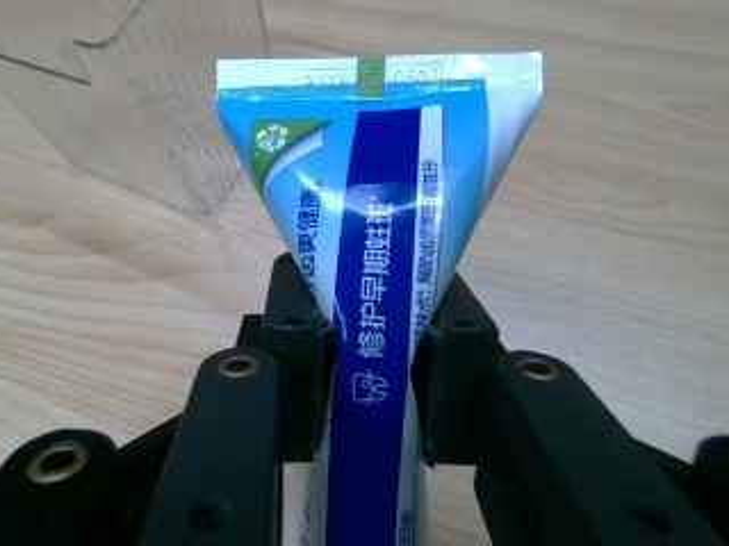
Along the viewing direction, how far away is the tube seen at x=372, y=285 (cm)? I'd say 8.0 cm.
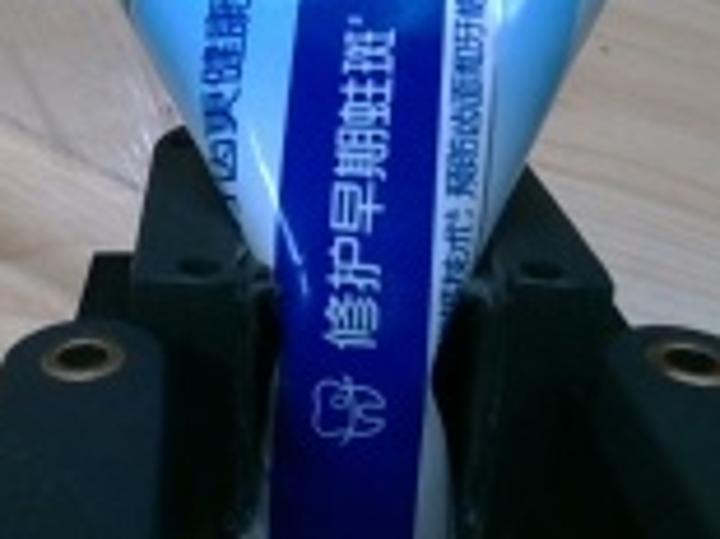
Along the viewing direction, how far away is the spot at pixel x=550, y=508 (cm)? I'd say 8.4 cm.
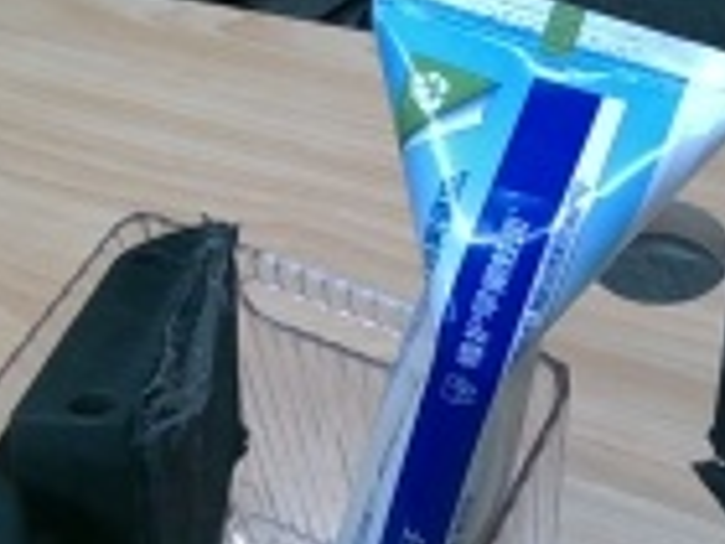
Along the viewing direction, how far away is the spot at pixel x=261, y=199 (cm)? I'd say 42.5 cm.
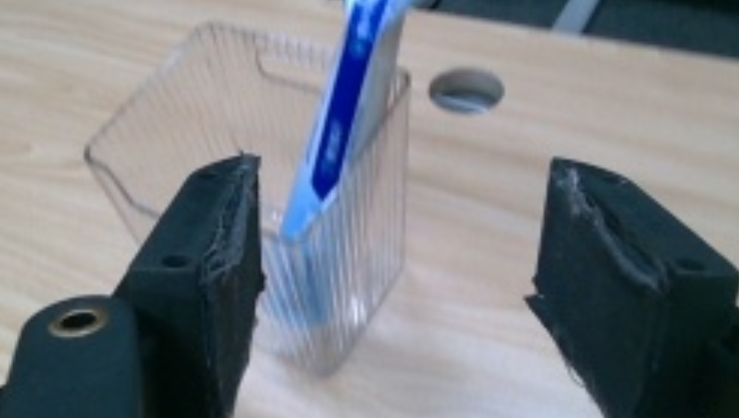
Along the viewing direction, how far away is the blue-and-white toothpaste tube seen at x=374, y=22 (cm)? I'd say 21.8 cm.
